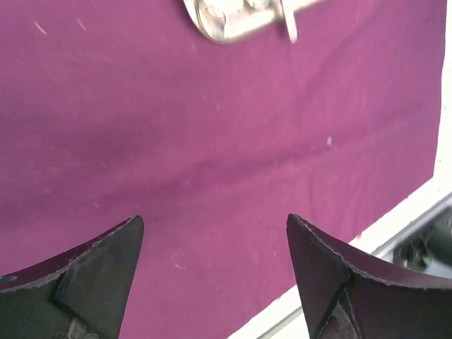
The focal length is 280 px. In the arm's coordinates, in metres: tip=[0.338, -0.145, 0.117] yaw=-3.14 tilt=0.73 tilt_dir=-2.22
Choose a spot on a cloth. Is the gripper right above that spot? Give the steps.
Cloth: pixel (132, 116)
Going straight down, the gripper lands at: (161, 170)
Offset right in the image ≈ -0.021 m
Offset up in the image ≈ 0.047 m
Image right, in the arm's axes = (cos(yaw), sin(yaw)) = (cos(-3.14), sin(-3.14)) = (-1.000, -0.002)
Image up, in the arm's axes = (-sin(yaw), cos(yaw)) = (0.002, -1.000)
Move = offset right * image right + offset up * image up = -0.021 * (-1.000, -0.002) + 0.047 * (0.002, -1.000) = (0.021, -0.047) m
Goal = tip + move = (0.338, -0.145) + (0.021, -0.047) = (0.359, -0.192) m
Length of the move = sqrt(0.021^2 + (-0.047)^2) = 0.051 m
Lined up (within 0.02 m)? 0.051 >= 0.02, so no
